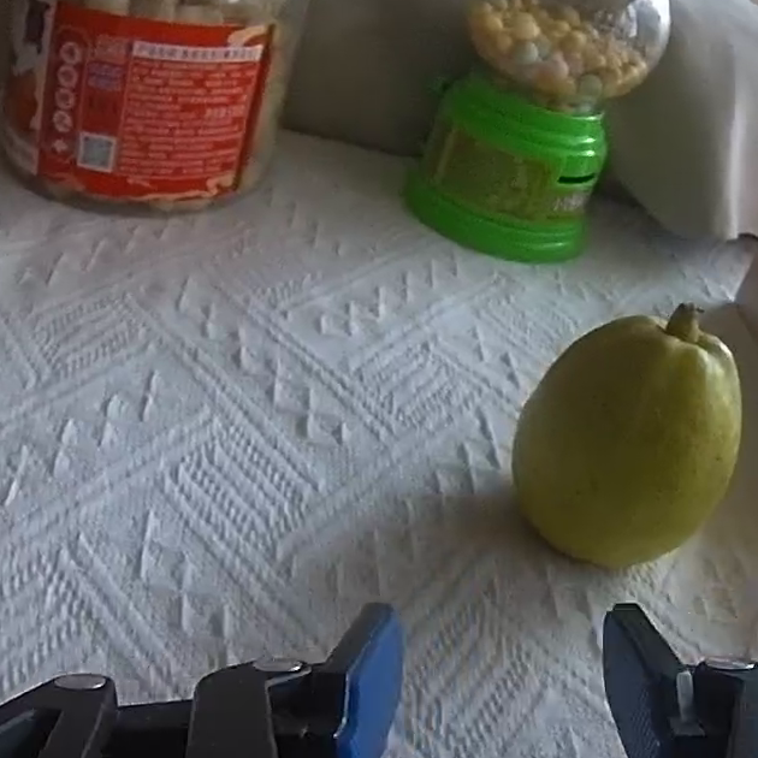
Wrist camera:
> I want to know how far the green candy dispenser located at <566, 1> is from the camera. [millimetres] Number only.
338
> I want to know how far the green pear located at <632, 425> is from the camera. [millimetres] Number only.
215
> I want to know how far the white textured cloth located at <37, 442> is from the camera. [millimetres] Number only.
213
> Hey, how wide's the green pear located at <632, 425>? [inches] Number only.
2.4
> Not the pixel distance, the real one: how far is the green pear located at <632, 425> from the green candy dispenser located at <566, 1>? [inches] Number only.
8.2
